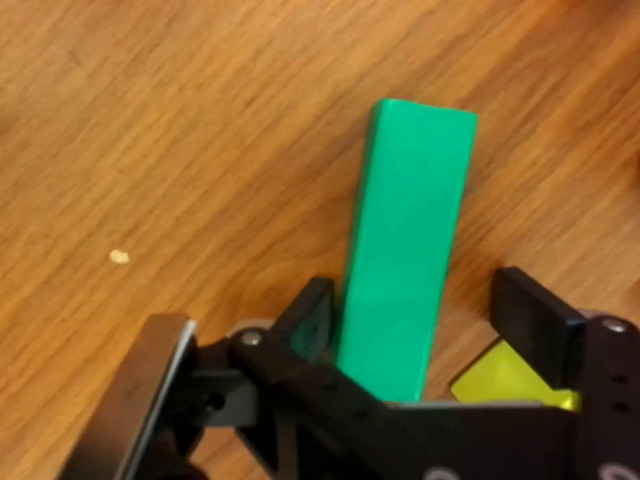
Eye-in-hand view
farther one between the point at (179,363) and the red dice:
not in this picture
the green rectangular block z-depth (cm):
16
